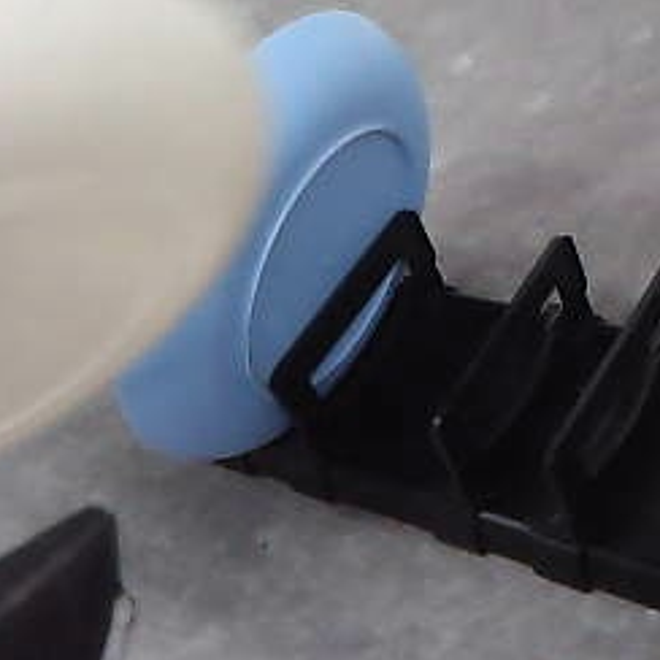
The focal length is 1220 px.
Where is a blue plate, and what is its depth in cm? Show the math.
Location: (342, 90)
Opposite edges: (204, 455), (378, 29)
Apparent size = sqrt((378 - 204)^2 + (455 - 29)^2) = 460 px
Physical size ≈ 18.5 cm
Depth = focal length * physical size / apparent size = 1220 * 18.5 / 460 = 49.1 cm
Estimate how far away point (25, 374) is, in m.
0.33
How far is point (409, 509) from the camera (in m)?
0.50
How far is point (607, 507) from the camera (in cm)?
47.1
